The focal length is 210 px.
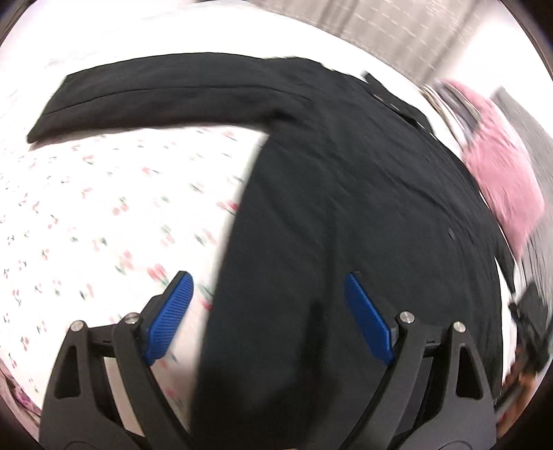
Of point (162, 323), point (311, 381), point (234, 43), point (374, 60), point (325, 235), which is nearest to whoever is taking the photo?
point (162, 323)

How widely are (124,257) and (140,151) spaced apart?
9.7cm

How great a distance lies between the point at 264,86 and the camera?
0.20 meters

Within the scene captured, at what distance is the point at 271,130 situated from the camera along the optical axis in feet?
0.66

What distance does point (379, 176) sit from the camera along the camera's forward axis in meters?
0.22

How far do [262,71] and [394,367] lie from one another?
0.30m

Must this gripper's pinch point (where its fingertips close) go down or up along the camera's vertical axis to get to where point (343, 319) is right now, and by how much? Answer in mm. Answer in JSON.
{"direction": "down", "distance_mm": 33}

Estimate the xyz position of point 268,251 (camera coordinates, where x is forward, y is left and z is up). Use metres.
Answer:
(0.142, -0.001, -0.020)

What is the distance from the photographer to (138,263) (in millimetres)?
123

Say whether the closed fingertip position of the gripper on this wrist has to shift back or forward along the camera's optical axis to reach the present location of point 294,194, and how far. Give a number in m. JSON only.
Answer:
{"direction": "forward", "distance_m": 0.037}

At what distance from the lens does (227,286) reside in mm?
127

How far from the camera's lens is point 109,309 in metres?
0.10

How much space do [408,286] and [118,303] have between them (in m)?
0.23

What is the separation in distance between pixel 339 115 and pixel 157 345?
0.906 feet

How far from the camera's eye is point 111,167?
0.15m

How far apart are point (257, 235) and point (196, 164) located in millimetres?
82

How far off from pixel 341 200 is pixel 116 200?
0.619ft

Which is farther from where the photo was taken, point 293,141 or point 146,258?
point 293,141

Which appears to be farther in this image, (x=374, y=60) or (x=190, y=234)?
(x=374, y=60)

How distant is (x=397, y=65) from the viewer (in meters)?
1.49

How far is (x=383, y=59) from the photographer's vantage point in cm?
150.6

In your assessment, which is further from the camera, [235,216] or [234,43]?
[234,43]

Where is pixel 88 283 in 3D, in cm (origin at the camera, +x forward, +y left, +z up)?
(10.4, 12.4, -4.3)

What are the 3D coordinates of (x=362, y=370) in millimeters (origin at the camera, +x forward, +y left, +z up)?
(118, -70, -110)

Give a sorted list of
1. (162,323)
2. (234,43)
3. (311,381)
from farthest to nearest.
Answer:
(234,43), (311,381), (162,323)

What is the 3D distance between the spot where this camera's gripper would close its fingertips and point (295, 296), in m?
0.02

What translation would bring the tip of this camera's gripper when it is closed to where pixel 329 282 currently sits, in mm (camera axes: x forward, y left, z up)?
(11, -44, -8)
